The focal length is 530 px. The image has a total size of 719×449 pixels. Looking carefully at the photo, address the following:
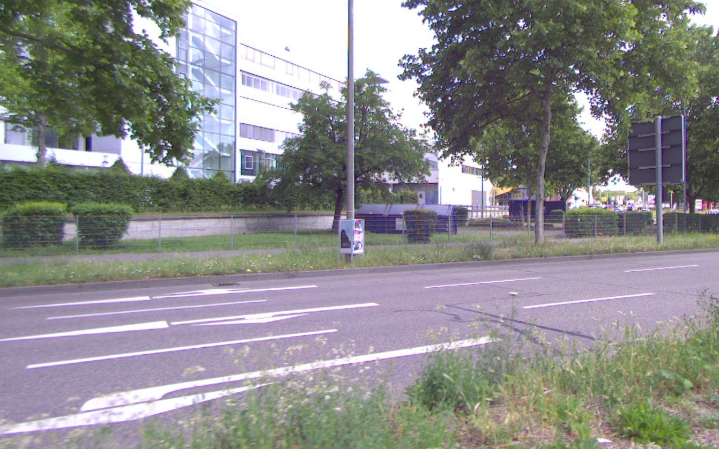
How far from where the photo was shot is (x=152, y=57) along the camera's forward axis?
14561 millimetres

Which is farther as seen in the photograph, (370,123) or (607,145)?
(607,145)

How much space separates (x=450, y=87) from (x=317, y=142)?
1245cm

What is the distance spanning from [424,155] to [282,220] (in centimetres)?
1042

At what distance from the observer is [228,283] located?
11299 mm

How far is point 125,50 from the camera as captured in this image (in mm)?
12594

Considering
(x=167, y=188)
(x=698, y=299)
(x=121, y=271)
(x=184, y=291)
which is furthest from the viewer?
(x=167, y=188)

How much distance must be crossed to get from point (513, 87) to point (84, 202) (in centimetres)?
1617

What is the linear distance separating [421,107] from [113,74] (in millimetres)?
20407

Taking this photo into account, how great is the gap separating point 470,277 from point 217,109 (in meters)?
8.56

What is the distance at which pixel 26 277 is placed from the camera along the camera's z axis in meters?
11.0

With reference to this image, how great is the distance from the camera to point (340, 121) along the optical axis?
30.2 metres

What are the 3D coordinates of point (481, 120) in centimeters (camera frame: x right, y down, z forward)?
(456, -369, 1906)

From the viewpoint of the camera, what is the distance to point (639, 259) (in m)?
14.5

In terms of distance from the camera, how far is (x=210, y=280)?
38.7 feet

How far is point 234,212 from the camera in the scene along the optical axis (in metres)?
31.0

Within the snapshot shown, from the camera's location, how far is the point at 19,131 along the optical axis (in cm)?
5321

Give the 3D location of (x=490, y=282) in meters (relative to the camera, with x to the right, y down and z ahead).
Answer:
(2.59, 1.11, 10.25)

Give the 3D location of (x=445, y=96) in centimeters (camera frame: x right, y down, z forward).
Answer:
(311, -441, 1856)

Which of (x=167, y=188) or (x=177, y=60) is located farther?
(x=167, y=188)

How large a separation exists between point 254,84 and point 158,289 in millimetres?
72522

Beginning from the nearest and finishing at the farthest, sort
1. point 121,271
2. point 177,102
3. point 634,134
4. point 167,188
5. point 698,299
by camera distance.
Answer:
point 698,299 → point 121,271 → point 177,102 → point 167,188 → point 634,134
